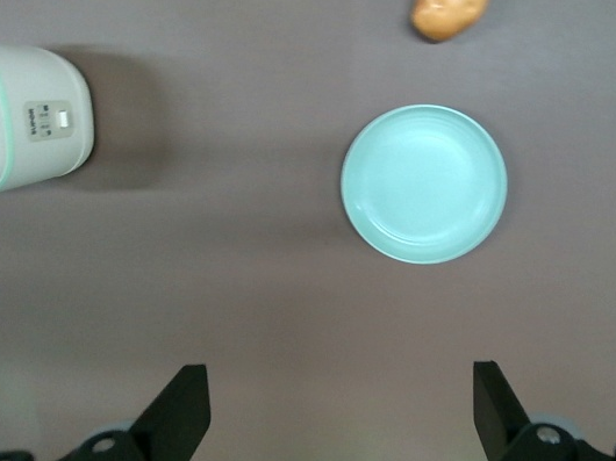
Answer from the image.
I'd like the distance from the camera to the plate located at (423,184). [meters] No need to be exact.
0.56m.
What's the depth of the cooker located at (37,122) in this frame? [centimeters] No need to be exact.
48cm.
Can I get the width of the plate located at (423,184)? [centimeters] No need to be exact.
20cm.
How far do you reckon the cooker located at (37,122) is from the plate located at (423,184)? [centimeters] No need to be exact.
44cm.
